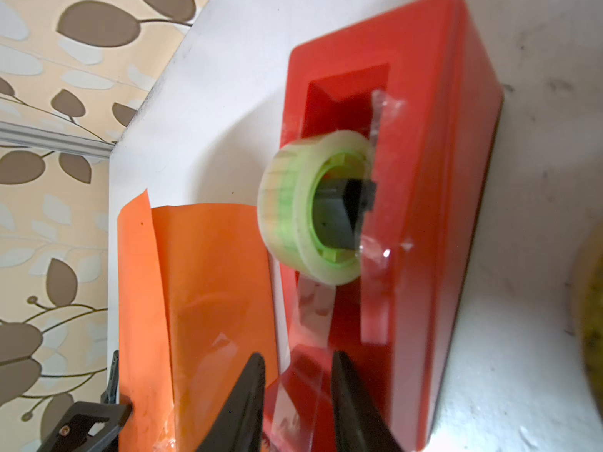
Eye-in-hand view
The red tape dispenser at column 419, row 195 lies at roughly 3 inches from the camera.
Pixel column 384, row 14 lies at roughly 3 inches from the camera.
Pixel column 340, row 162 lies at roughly 3 inches from the camera.
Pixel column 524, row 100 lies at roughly 4 inches from the camera.
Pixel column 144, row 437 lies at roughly 7 inches from the camera.
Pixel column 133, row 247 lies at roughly 7 inches from the camera.
